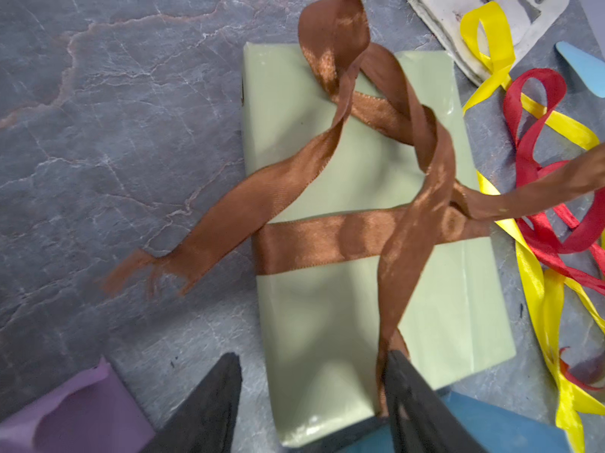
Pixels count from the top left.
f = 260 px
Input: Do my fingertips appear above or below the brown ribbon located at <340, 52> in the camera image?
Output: below
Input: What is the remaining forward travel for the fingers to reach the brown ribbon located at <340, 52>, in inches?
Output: 3.4 inches
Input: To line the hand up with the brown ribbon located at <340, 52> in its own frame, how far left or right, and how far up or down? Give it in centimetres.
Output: right: 1.7 centimetres and up: 10.2 centimetres
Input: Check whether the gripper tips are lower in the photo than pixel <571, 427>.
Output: no
